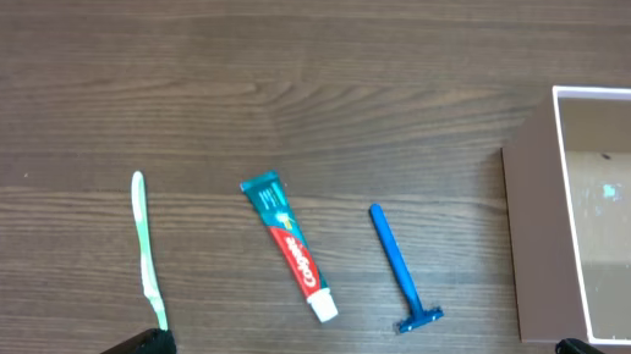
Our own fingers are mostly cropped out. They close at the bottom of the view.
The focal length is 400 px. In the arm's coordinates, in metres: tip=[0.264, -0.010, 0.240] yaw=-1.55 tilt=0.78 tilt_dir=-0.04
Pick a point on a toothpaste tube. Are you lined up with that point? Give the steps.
Toothpaste tube: pixel (264, 191)
Where the gripper would land, going straight down: (344, 346)
Error right in the picture ≈ -0.074 m
Error up in the picture ≈ 0.133 m
Picture right, in the arm's axes = (cos(yaw), sin(yaw)) = (cos(-1.55), sin(-1.55)) = (0.021, -1.000)
Picture up, in the arm's axes = (-sin(yaw), cos(yaw)) = (1.000, 0.021)
Move = error right × picture right + error up × picture up = -0.074 × (0.021, -1.000) + 0.133 × (1.000, 0.021) = (0.131, 0.077) m
Goal = tip + move = (0.264, -0.010) + (0.131, 0.077) = (0.395, 0.067) m
Distance to move = √(0.131² + 0.077²) = 0.152 m
Lined up (within 0.02 m)? 0.152 ≥ 0.02, so no
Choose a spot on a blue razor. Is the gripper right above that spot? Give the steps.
Blue razor: pixel (422, 316)
Where the gripper would land, going straight down: (344, 346)
Error right in the picture ≈ 0.065 m
Error up in the picture ≈ 0.024 m
Picture right, in the arm's axes = (cos(yaw), sin(yaw)) = (cos(-1.55), sin(-1.55)) = (0.021, -1.000)
Picture up, in the arm's axes = (-sin(yaw), cos(yaw)) = (1.000, 0.021)
Move = error right × picture right + error up × picture up = 0.065 × (0.021, -1.000) + 0.024 × (1.000, 0.021) = (0.025, -0.064) m
Goal = tip + move = (0.264, -0.010) + (0.025, -0.064) = (0.289, -0.074) m
Distance to move = √(0.025² + (-0.064)²) = 0.069 m
Lined up (within 0.02 m)? 0.069 ≥ 0.02, so no
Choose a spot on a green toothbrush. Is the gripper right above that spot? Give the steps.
Green toothbrush: pixel (138, 187)
Where the gripper would land, going straight down: (344, 346)
Error right in the picture ≈ -0.189 m
Error up in the picture ≈ 0.135 m
Picture right, in the arm's axes = (cos(yaw), sin(yaw)) = (cos(-1.55), sin(-1.55)) = (0.021, -1.000)
Picture up, in the arm's axes = (-sin(yaw), cos(yaw)) = (1.000, 0.021)
Move = error right × picture right + error up × picture up = -0.189 × (0.021, -1.000) + 0.135 × (1.000, 0.021) = (0.131, 0.192) m
Goal = tip + move = (0.264, -0.010) + (0.131, 0.192) = (0.395, 0.182) m
Distance to move = √(0.131² + 0.192²) = 0.232 m
Lined up (within 0.02 m)? 0.232 ≥ 0.02, so no
